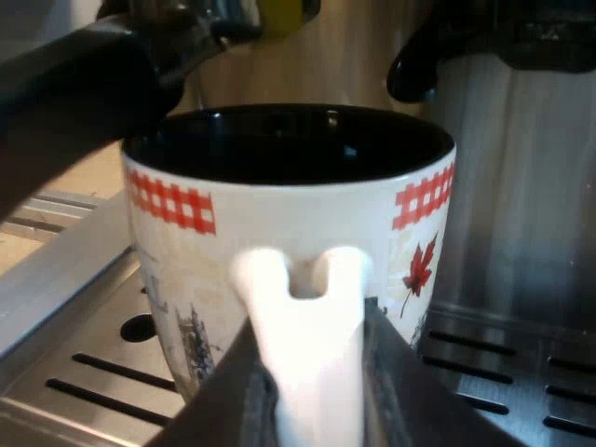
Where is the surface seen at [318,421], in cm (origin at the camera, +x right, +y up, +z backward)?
(0.2, -3.1, -9.3)

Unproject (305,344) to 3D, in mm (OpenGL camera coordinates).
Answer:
(0, -19, -95)

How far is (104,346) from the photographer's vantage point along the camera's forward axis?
27.1 cm

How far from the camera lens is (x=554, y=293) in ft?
0.836

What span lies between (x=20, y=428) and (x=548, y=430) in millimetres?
203

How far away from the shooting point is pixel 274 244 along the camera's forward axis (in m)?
0.112

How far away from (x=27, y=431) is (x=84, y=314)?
0.264 ft

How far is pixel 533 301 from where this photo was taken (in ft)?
0.854

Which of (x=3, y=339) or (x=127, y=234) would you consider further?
(x=127, y=234)

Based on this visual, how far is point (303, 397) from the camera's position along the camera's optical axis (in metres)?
0.094

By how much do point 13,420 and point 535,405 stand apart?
0.208 m

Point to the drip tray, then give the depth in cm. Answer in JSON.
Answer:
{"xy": [521, 372], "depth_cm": 23.4}

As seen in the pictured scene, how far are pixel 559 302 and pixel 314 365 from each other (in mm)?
196

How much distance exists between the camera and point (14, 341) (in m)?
0.286

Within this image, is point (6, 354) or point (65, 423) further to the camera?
point (6, 354)

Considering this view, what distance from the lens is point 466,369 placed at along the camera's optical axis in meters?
0.243

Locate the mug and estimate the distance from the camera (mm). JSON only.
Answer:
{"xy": [289, 233], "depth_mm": 112}

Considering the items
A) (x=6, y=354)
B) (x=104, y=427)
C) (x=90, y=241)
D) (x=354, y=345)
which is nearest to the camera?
(x=354, y=345)

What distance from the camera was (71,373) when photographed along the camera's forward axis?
0.257 metres
